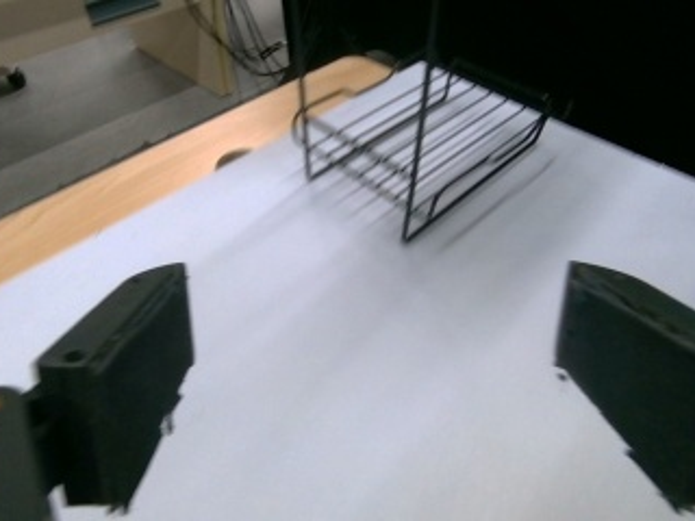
1. Could you tell me how far apart point 561,450 and point 613,328 really are? A rough figure will do.
21 centimeters.
2. Which is closer to where the photo was taken from, point 398,35 or point 589,485?
Point 589,485.
3. Estimate depth: point 613,328. A rough figure will do.
8 centimeters.
4. which of point 580,302 and point 561,450 does the camera see from farther away
Point 561,450.
5. Checking: how far is point 659,187 from my camera right now? A rough figure will do.
41 centimeters.
